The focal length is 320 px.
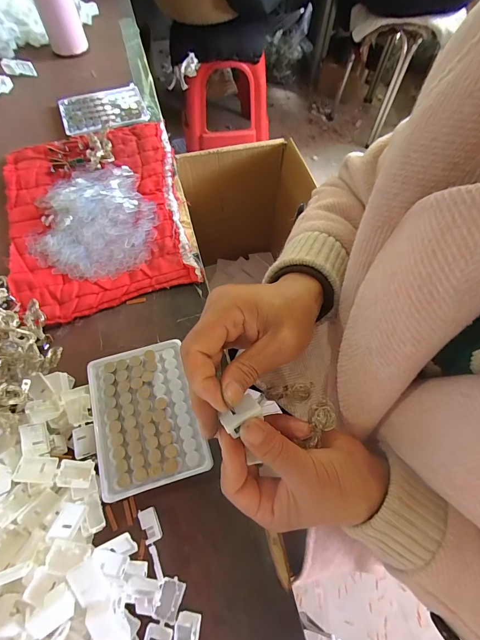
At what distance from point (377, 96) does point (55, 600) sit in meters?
2.30

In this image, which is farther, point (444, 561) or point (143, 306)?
point (143, 306)

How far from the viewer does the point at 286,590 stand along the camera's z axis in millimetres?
248

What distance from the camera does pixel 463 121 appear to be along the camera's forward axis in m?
0.18

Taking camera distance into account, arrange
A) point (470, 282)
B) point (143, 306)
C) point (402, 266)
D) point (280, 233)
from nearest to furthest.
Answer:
point (470, 282), point (402, 266), point (143, 306), point (280, 233)

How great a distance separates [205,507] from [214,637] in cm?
8.7

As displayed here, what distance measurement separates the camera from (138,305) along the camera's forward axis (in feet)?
1.21

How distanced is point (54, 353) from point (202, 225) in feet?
2.67

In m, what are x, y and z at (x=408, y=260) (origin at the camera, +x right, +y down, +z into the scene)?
(0.098, -0.034, 0.186)

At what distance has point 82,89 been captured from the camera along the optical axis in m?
0.60

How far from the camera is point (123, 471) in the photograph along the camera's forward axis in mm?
264

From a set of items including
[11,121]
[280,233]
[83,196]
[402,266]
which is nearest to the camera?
[402,266]

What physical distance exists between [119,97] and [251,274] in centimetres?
73.5

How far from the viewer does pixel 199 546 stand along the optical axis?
0.26m

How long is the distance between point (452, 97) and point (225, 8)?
127.3 centimetres

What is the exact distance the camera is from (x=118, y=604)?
220 mm

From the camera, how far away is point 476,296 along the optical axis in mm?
165

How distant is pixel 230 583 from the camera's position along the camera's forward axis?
247mm

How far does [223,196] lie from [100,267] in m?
0.67

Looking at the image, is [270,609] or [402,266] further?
[270,609]

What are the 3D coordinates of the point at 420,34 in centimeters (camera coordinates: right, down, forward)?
(69.3, -109.2, 126.0)

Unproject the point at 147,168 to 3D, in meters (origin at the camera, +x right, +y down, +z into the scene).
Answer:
(-0.133, -0.217, 0.461)

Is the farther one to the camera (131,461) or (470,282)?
(131,461)
